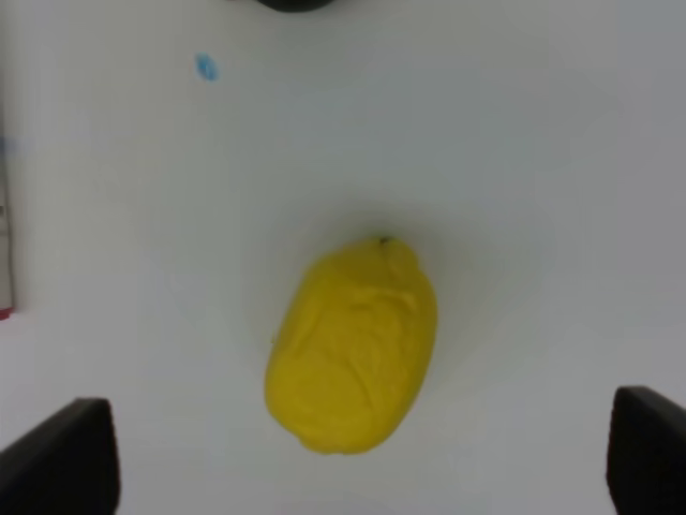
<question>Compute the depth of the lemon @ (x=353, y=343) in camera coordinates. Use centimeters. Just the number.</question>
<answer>23.3</answer>
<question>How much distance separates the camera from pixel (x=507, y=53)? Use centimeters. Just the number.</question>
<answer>27.6</answer>
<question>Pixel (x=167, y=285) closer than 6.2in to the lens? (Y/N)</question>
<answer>N</answer>
